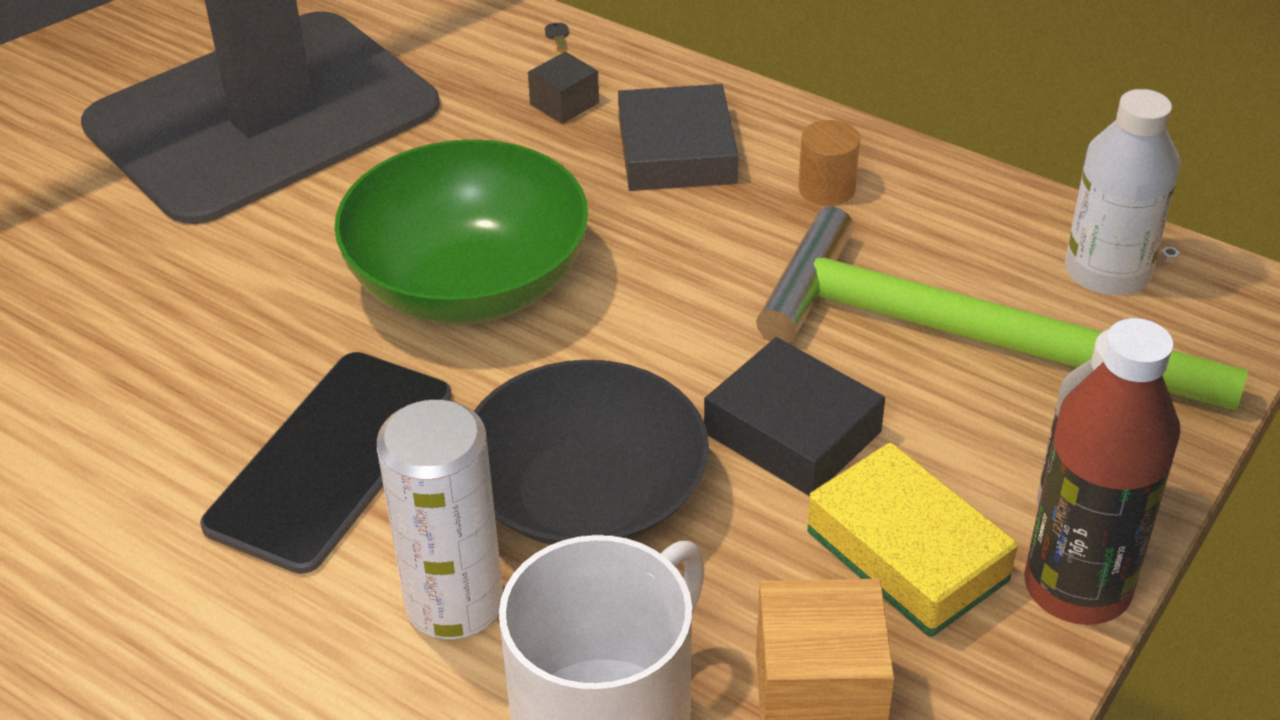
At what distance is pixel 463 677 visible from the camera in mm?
901

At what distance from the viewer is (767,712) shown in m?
0.843

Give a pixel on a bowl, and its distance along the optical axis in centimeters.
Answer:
(462, 229), 115.7 centimeters

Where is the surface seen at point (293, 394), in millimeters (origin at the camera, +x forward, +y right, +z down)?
(1054, -210, 21)

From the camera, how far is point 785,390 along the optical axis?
1007 mm

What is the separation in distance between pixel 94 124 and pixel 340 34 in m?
0.197

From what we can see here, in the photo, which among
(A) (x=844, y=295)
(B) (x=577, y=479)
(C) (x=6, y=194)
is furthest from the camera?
(C) (x=6, y=194)

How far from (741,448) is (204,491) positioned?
310 mm

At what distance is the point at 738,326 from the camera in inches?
43.01

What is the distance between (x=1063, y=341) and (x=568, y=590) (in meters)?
0.368

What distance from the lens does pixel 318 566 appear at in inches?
37.55

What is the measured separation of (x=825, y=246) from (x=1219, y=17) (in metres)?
2.139

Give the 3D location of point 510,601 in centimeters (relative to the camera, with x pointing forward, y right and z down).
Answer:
(81.9, -6.1, 11.4)

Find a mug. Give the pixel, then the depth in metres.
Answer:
[601, 631], 0.887 metres

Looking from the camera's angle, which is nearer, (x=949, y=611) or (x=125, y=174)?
(x=949, y=611)

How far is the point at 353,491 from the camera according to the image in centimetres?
98.5

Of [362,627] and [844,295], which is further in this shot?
[844,295]

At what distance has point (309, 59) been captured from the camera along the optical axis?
1296mm

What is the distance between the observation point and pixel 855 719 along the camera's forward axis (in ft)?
2.782
